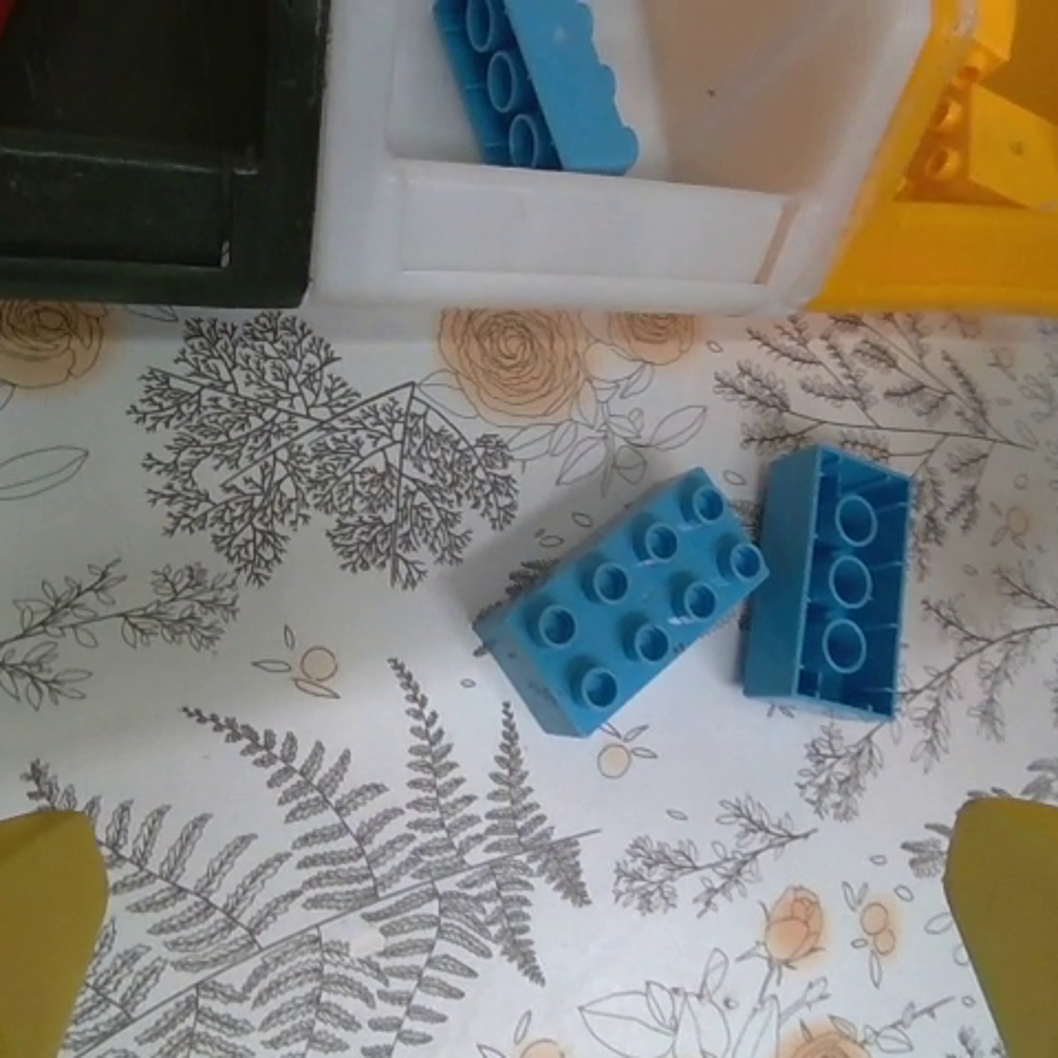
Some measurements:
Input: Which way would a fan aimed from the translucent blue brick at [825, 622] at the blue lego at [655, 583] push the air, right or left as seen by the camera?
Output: left
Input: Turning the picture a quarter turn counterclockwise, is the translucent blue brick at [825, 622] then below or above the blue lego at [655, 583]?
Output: above
